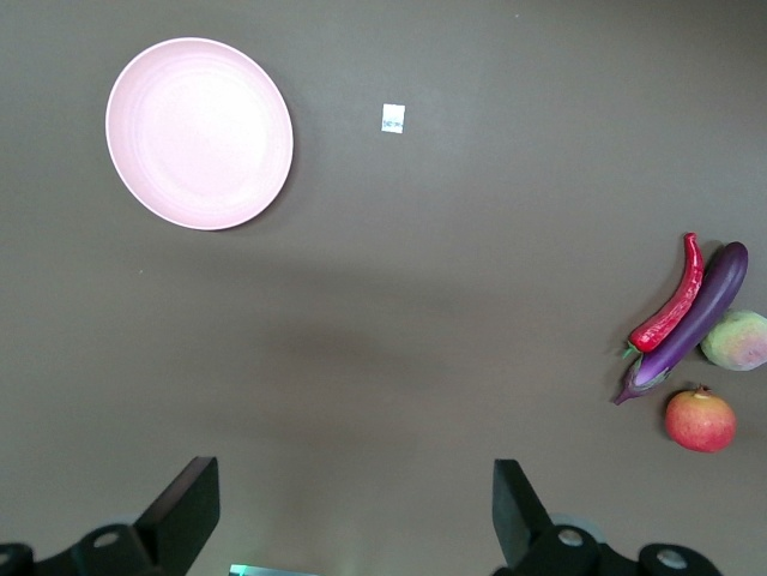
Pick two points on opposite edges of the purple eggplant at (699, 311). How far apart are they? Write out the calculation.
Physical span ≈ 22.5 cm
Edges: (633, 397), (746, 250)
Apparent span = √((746 − 633)² + (397 − 250)²) = 185 px
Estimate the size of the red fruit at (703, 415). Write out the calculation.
Physical span ≈ 7.7 cm
Edges: (683, 446), (717, 396)
Apparent span = √((717 − 683)² + (446 − 396)²) = 60 px
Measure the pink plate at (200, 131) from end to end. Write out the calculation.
Physical span ≈ 20.0 cm
Edges: (118, 173), (279, 93)
Apparent span = √((279 − 118)² + (173 − 93)²) = 180 px
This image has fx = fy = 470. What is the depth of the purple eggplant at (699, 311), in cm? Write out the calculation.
Distance = focal length × physical span ÷ apparent span = 470 × 22.5 ÷ 185 = 57.2 cm
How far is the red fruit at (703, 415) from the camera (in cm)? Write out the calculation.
Distance = focal length × physical span ÷ apparent span = 470 × 7.7 ÷ 60 = 60.3 cm
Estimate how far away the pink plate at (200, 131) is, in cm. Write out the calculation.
Distance = focal length × physical span ÷ apparent span = 470 × 20.0 ÷ 180 = 52.2 cm
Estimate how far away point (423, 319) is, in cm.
59.0
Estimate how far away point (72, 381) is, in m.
0.589
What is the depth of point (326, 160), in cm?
53.8
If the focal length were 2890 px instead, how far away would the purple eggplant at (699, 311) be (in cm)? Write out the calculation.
Distance = focal length × physical span ÷ apparent span = 2890 × 22.5 ÷ 185 = 351.5 cm
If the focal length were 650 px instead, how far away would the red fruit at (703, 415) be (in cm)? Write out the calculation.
Distance = focal length × physical span ÷ apparent span = 650 × 7.7 ÷ 60 = 83.4 cm
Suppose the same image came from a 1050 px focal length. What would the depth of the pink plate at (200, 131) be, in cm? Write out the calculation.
Distance = focal length × physical span ÷ apparent span = 1050 × 20.0 ÷ 180 = 116.7 cm
